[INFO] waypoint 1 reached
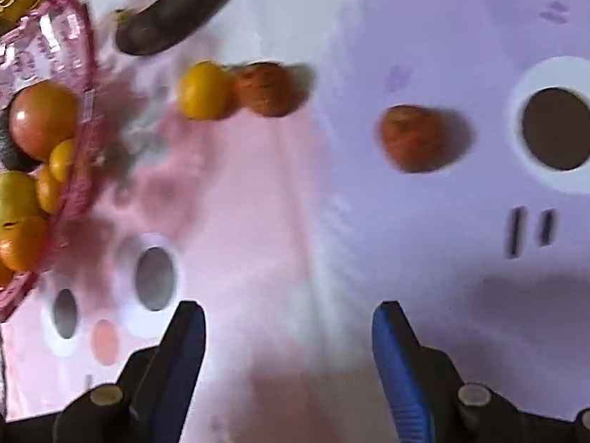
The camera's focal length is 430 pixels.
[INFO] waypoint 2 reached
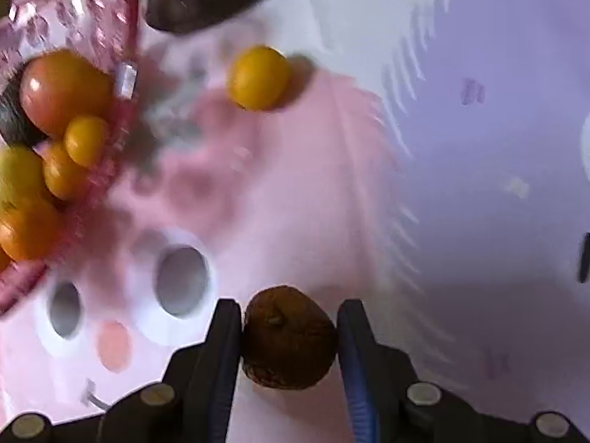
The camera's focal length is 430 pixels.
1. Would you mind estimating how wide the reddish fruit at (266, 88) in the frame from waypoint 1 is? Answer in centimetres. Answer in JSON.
{"estimate_cm": 3.2}
